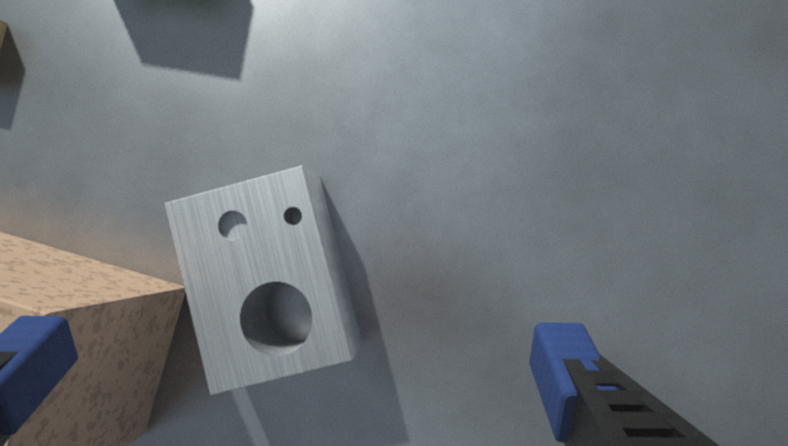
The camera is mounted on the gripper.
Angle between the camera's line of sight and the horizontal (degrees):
86 deg
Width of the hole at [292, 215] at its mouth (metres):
0.008 m
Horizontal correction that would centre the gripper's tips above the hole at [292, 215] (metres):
0.047 m
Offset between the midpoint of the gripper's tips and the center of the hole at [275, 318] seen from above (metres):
0.043 m
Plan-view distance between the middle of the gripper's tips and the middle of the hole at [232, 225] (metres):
0.067 m
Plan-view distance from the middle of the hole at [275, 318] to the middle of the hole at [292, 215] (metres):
0.045 m
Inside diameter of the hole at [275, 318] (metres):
0.032 m
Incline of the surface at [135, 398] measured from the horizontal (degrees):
90 deg
